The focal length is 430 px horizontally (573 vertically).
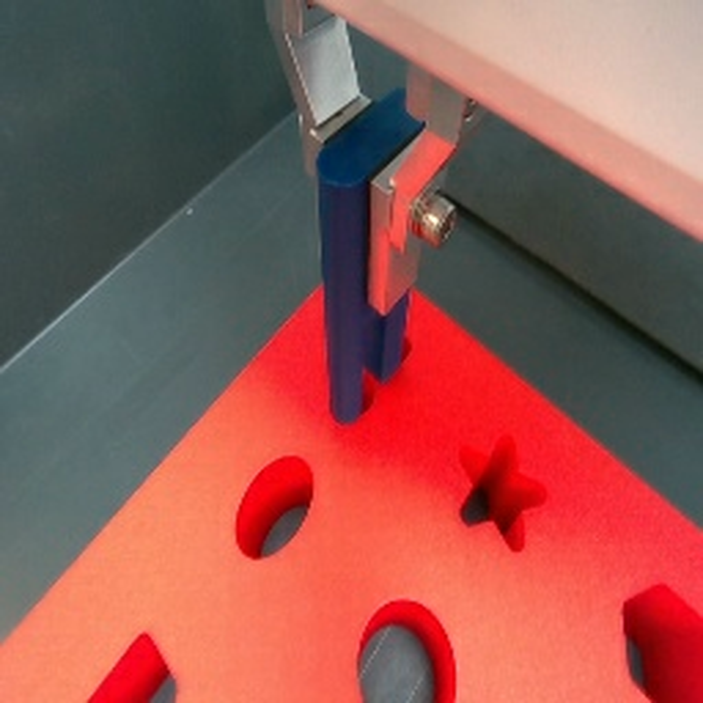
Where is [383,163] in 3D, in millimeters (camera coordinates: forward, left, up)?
(118, -11, 39)

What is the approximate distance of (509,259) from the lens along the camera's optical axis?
298 millimetres

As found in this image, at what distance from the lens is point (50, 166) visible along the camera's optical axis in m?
0.26

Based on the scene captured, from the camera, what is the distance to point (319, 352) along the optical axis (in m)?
0.21

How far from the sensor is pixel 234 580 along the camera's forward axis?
16.7 centimetres

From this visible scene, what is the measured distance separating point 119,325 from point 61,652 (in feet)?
0.54

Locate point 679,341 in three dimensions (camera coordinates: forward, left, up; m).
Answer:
(0.251, -0.199, 0.004)

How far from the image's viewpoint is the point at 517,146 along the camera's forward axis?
0.28 metres

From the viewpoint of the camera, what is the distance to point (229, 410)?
199 millimetres

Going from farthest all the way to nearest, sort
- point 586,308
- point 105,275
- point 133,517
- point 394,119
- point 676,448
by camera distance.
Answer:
point 105,275 > point 586,308 > point 676,448 > point 133,517 > point 394,119

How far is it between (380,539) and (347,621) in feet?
0.09

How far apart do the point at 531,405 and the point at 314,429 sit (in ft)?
0.33

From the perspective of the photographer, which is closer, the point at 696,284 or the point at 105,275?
the point at 696,284

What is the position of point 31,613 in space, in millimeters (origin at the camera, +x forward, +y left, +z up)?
(164, 120, -76)

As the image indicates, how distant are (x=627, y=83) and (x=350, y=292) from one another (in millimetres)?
90

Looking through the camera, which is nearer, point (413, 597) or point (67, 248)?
point (413, 597)

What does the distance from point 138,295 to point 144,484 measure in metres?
0.14

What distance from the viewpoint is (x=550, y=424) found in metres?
0.19

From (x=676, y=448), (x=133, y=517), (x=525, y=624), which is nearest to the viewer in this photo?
(x=525, y=624)

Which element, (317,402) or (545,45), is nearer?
(545,45)

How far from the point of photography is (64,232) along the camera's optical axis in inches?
10.84

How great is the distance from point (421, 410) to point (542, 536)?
0.204ft

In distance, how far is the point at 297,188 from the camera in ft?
1.10
